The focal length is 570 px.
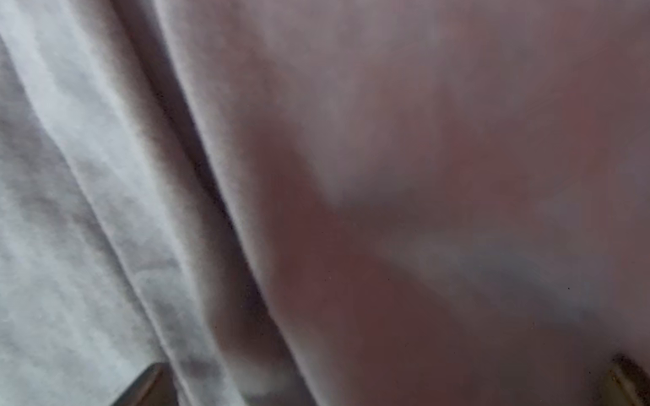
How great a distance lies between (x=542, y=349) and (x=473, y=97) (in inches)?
1.62

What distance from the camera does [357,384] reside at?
0.104 meters

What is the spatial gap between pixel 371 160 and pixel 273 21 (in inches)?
1.06

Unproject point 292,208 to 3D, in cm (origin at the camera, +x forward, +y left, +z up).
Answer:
(10.0, 0.5, 0.0)

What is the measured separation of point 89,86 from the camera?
0.105 metres

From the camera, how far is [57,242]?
11.8cm

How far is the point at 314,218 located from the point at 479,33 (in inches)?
1.57

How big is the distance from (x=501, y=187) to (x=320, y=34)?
0.037m

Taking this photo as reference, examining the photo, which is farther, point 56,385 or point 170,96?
point 56,385

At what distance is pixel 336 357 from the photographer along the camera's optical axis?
0.341ft

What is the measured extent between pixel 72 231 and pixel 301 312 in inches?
1.88

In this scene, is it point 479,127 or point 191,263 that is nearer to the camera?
point 479,127

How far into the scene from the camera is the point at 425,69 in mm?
87

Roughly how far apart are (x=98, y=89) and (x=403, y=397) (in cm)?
7.4

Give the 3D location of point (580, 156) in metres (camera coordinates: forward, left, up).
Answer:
(0.085, -0.040, 0.007)

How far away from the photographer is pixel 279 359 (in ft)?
0.367

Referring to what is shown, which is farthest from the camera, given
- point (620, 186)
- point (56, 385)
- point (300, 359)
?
point (56, 385)

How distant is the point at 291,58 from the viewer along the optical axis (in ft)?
0.303

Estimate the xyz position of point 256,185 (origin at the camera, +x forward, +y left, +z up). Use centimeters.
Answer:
(9.9, 1.1, 0.4)

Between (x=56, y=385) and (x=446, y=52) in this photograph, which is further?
(x=56, y=385)

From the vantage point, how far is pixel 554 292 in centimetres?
9.2

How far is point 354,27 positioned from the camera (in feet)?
0.290

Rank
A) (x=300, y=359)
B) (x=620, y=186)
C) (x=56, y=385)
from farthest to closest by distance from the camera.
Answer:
(x=56, y=385), (x=300, y=359), (x=620, y=186)
